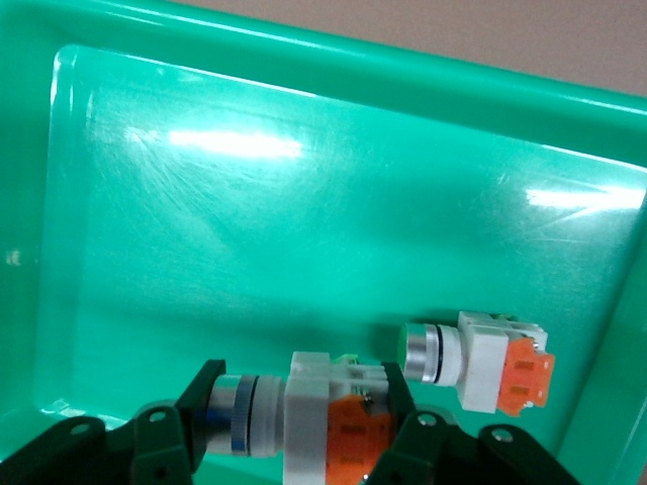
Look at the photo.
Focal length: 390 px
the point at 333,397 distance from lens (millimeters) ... 122
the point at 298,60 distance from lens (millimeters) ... 166
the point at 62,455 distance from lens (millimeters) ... 94
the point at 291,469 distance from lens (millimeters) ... 118
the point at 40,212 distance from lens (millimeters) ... 208
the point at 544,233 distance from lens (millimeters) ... 184
